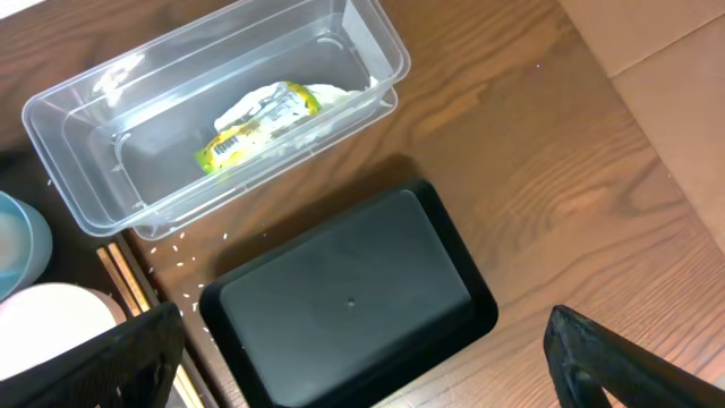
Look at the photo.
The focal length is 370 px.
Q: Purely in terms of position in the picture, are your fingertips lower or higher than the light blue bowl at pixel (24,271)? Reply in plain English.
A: In the picture, the fingertips appear lower than the light blue bowl at pixel (24,271).
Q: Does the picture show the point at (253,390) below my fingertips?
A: Yes.
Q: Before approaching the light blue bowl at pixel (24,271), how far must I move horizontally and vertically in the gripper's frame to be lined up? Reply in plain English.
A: In the tool frame, pointing the fingers straight at the light blue bowl at pixel (24,271) calls for a shift of 31.3 centimeters to the left and 12.8 centimeters down.
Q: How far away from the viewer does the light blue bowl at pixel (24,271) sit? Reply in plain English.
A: The light blue bowl appears at a camera distance of 33.9 centimeters.
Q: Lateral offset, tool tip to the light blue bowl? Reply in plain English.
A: I need to move sideways to line up with the light blue bowl, and the move is 31.3 centimeters to the left.
